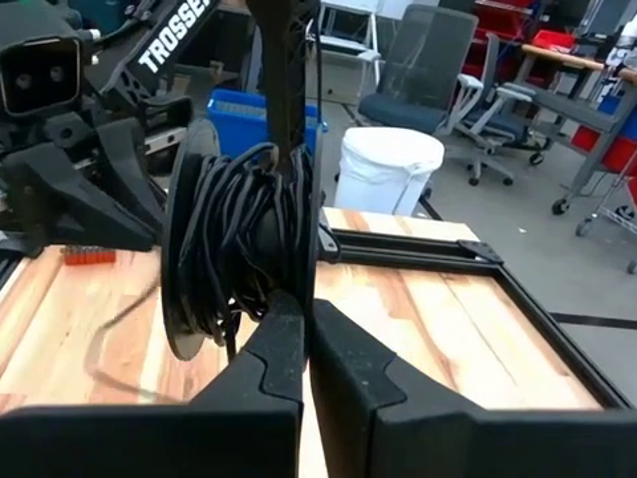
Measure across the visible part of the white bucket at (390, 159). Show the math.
Actual size ≈ 36.9 cm
Edge pixels: (340, 164), (429, 176)
Size in the image = √((429 - 340)² + (176 - 164)²) = 90 px
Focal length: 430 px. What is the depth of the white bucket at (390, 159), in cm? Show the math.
Distance = focal length · actual size / size in the image = 430 · 36.9 / 90 = 176.3 cm
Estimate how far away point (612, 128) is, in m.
2.798
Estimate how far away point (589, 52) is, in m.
3.290
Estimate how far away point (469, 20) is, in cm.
255.8
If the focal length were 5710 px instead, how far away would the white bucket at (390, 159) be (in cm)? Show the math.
Distance = focal length · actual size / size in the image = 5710 · 36.9 / 90 = 2341.1 cm
